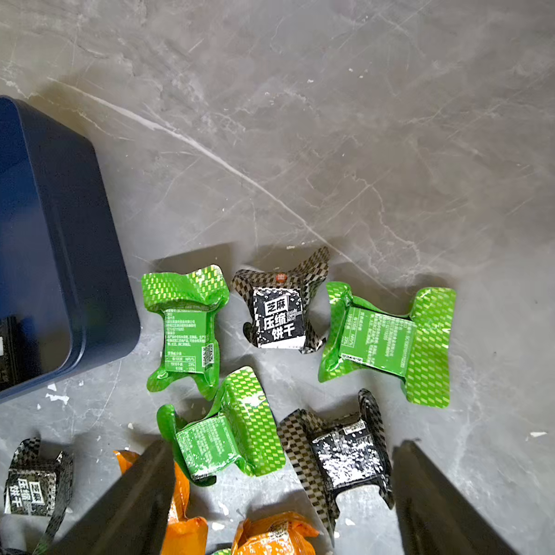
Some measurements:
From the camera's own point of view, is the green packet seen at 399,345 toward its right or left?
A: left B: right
B

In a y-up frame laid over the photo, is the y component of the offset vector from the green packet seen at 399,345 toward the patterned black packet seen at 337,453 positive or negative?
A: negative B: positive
A

